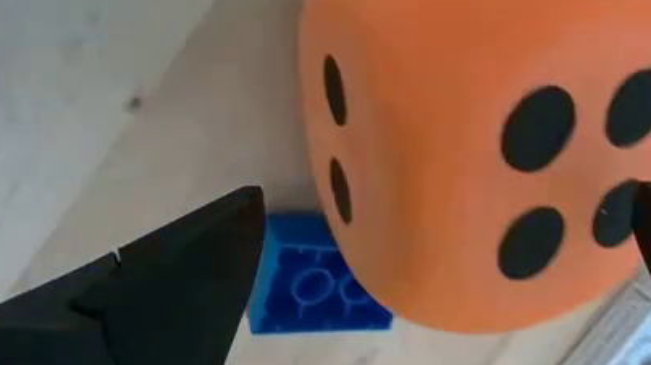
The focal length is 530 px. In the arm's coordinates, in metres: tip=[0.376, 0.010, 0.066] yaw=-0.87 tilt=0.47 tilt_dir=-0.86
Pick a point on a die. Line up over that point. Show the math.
Die: at (498, 138)
Spot straight below the gripper: (445, 201)
Gap right in the picture ~ 0.003 m
Gap up in the picture ~ 0.019 m
Picture right, in the arm's axes = (cos(yaw), sin(yaw)) = (cos(-0.87), sin(-0.87)) = (0.645, -0.764)
Picture up, in the arm's axes = (-sin(yaw), cos(yaw)) = (0.764, 0.645)
Move = gap right * picture right + gap up * picture up = 0.003 * (0.645, -0.764) + 0.019 * (0.764, 0.645) = (0.016, 0.010) m
Goal = tip + move = (0.376, 0.010) + (0.016, 0.010) = (0.392, 0.020) m
Length of the move = sqrt(0.016**2 + 0.010**2) = 0.019 m
Already lined up (within 0.02 m)? 0.019 < 0.02, so yes
